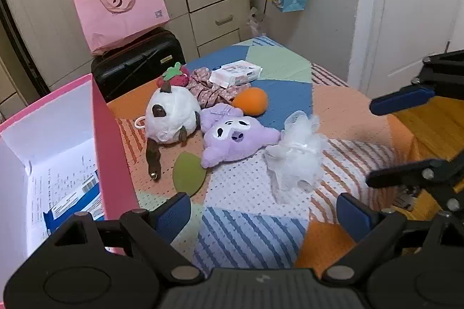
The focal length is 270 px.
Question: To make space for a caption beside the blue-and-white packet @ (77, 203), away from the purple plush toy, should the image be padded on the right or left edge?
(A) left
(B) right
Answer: A

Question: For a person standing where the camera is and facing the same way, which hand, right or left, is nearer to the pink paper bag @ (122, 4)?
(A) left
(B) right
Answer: A

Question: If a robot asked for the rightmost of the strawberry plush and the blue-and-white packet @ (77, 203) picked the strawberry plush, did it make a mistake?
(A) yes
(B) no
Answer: B

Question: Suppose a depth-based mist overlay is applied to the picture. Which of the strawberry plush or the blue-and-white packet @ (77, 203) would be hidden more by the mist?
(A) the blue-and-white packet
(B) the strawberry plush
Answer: B

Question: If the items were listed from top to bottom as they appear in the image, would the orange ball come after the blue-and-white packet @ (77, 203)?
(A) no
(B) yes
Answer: A

